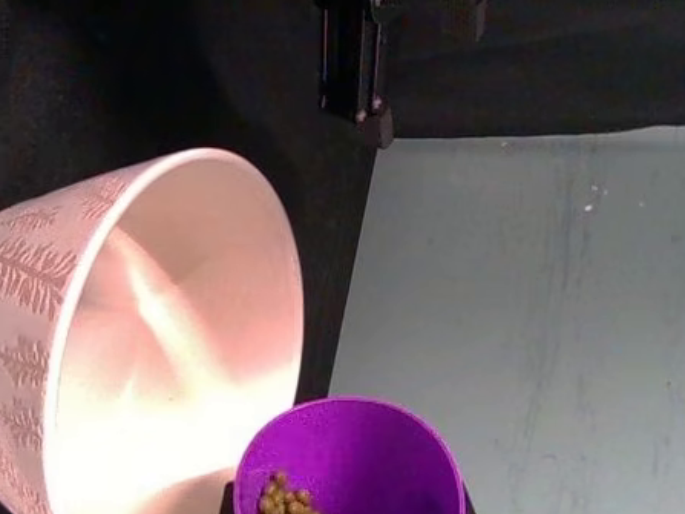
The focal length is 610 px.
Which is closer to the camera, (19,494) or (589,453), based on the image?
(19,494)

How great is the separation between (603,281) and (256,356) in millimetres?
603

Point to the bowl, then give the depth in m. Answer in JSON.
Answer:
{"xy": [14, 310], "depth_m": 0.141}

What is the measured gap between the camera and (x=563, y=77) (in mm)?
759

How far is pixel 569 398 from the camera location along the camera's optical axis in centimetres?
71.1

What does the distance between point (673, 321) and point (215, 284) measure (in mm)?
631

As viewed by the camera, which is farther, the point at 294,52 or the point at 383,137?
the point at 294,52

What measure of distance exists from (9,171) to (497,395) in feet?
2.116

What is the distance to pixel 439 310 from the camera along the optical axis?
2.597 ft

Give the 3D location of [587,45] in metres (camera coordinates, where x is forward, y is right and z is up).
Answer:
(0.742, 0.289, 0.250)

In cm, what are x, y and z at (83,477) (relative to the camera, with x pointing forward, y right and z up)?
(21.2, -9.5, -8.1)

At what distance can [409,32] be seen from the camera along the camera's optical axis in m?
0.800

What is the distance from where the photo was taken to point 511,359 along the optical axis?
0.745 meters

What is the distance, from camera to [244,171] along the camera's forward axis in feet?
0.650

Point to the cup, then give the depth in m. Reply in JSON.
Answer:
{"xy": [350, 500], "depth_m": 0.165}

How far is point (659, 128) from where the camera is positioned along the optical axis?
2.577 ft

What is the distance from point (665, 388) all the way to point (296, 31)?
0.567 metres

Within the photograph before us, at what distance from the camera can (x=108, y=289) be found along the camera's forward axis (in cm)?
22.9

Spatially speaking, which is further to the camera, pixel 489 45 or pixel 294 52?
pixel 489 45
